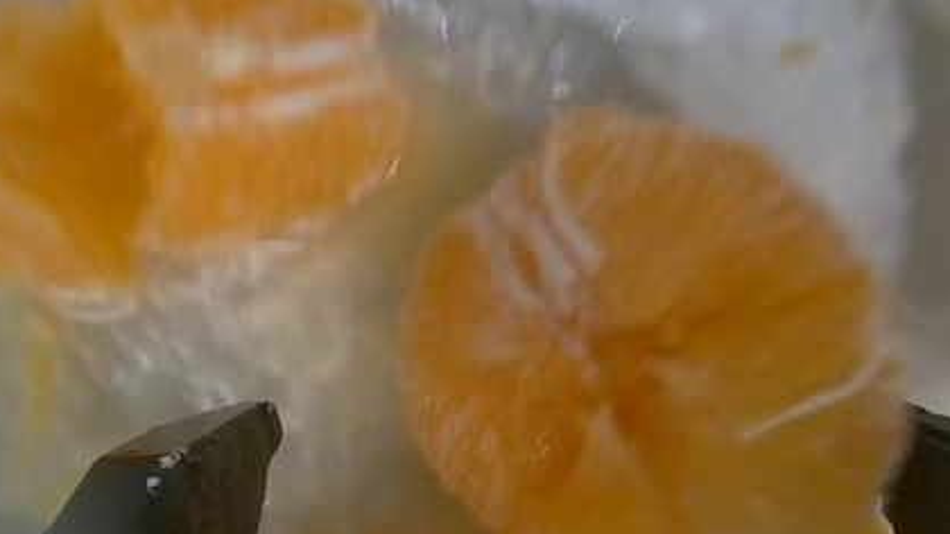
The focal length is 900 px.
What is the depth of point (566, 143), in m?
0.097
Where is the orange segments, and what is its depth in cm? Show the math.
Location: (648, 374)
Opposite edges: (475, 511), (837, 230)
Apparent size = sqrt((837 - 475)**2 + (511 - 230)**2) = 458 px
Actual size ~ 5.0 cm
Depth = focal length * actual size / apparent size = 900 * 5.0 / 458 = 9.8 cm
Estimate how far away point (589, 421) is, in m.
0.098
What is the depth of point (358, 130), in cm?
10.8
